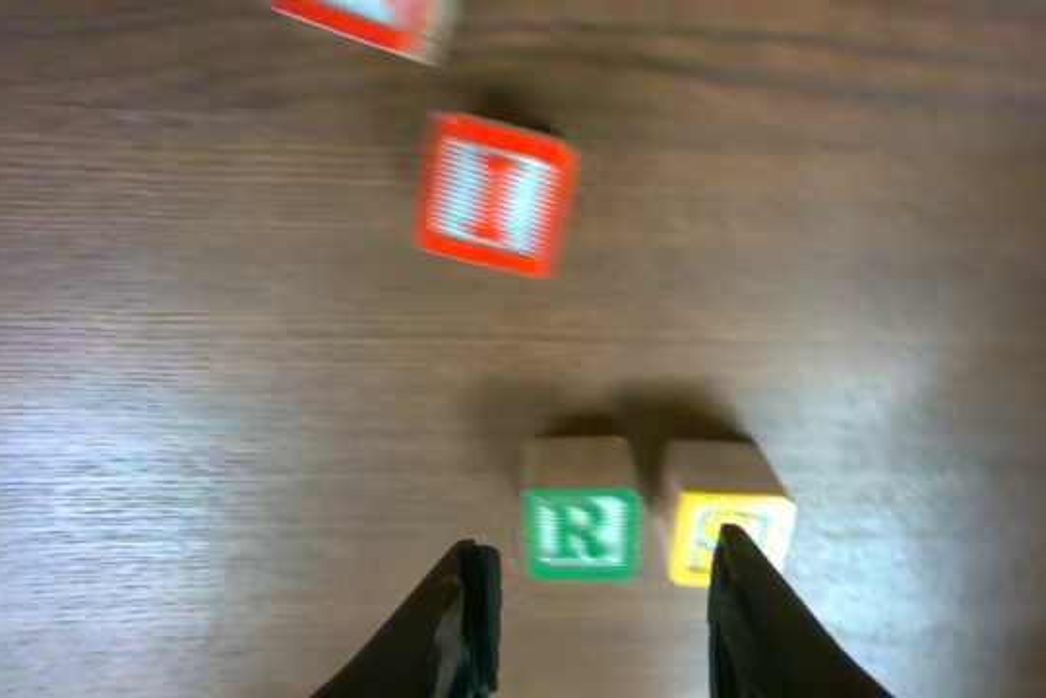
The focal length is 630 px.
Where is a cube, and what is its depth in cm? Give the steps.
Location: (500, 167)
Edge pixels: (478, 265), (510, 127)
Size in pixels = √((510 − 478)² + (265 − 127)²) = 142 px
Real size ≈ 3.1 cm
Distance from the camera = focal length × real size / size in pixels = 630 × 3.1 / 142 = 13.8 cm
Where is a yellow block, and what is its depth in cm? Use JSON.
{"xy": [760, 512], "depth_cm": 17.2}
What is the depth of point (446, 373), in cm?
18.7
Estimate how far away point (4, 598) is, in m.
0.212
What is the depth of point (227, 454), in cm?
19.5
